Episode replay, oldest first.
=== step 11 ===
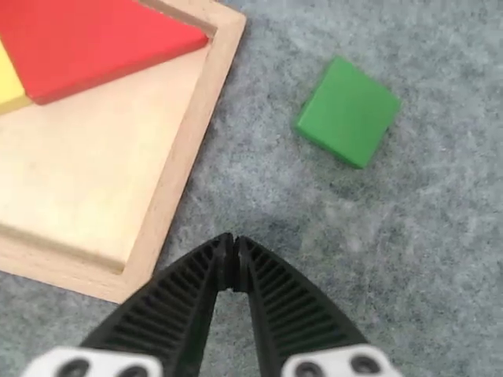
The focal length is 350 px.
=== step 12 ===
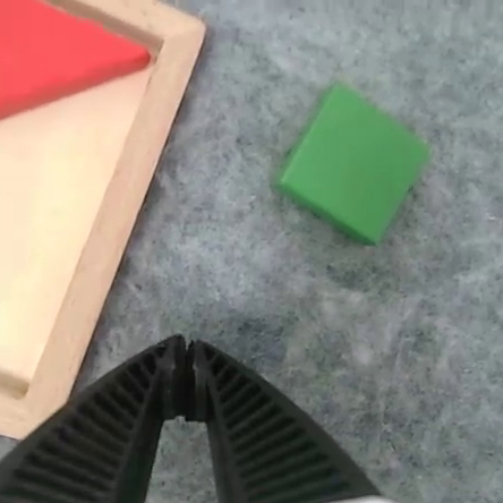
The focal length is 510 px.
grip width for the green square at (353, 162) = 1.4 inches.
